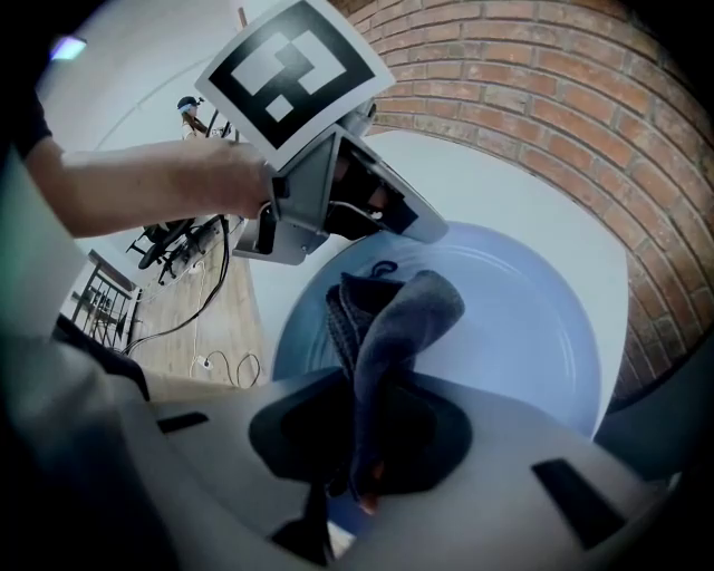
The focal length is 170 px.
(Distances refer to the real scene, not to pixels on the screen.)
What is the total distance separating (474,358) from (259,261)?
0.892 ft

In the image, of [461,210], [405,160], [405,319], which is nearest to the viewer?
[405,319]

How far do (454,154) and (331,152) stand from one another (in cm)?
46.5

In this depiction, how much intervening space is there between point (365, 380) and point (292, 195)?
10.4 cm

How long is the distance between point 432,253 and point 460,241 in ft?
0.102

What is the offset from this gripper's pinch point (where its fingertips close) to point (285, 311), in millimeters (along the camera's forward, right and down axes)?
(61, -74, -25)

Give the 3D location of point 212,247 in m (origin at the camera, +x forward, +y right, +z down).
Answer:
(1.646, -1.831, -0.473)

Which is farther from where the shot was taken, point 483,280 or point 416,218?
point 483,280

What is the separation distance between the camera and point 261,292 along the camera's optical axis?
0.609ft

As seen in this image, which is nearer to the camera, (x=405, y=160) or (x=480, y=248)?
(x=480, y=248)

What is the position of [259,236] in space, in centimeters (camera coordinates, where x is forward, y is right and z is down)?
(12.0, -8.2, -3.9)

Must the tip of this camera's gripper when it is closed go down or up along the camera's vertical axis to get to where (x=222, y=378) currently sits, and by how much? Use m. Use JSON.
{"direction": "down", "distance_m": 0.645}

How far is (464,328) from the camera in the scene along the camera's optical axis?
0.425 ft

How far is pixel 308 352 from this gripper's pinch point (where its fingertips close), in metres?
0.040

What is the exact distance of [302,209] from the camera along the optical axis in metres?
0.081

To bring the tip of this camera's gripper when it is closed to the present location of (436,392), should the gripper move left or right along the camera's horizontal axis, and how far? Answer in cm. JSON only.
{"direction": "right", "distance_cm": 4.0}

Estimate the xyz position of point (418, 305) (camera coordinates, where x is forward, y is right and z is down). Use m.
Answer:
(0.099, 0.035, 0.012)

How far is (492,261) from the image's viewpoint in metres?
0.139

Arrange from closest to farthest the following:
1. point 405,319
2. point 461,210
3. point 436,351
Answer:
1. point 405,319
2. point 436,351
3. point 461,210

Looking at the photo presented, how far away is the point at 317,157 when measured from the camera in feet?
0.205

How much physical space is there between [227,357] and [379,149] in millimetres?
1551

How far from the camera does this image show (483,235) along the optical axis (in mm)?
137

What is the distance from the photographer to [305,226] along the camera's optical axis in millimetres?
91

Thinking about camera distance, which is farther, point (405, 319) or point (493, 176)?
point (493, 176)

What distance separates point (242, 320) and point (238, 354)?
0.260 m

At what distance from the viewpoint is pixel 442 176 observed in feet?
0.908

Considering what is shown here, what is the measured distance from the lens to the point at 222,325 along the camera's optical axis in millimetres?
1158
